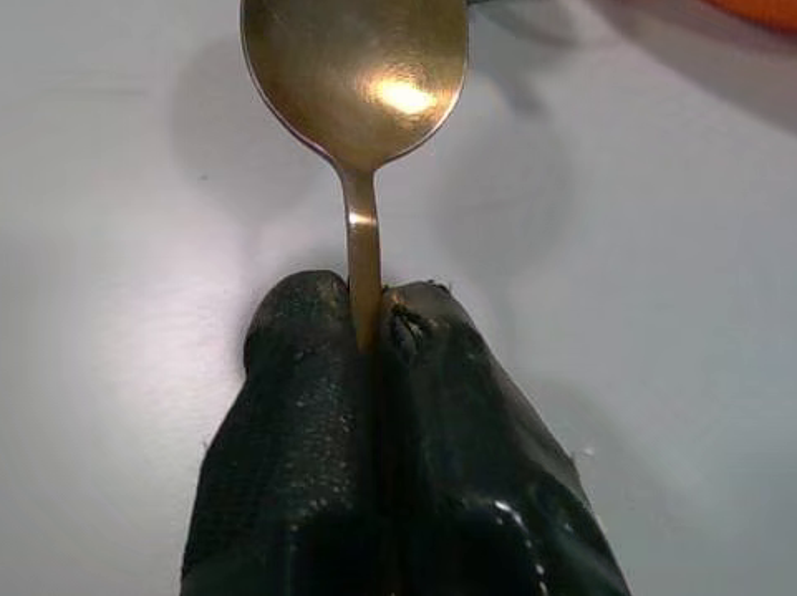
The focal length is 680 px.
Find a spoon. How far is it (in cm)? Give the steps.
Location: (353, 35)
Endpoints: (285, 126), (467, 54)
Apparent size = √((467 - 285)² + (126 - 54)²) = 196 px
Physical size ≈ 3.5 cm
Depth = focal length · physical size / apparent size = 680 · 3.5 / 196 = 12.1 cm
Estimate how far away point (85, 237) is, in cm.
17.8
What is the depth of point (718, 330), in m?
0.185
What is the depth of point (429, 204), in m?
0.199
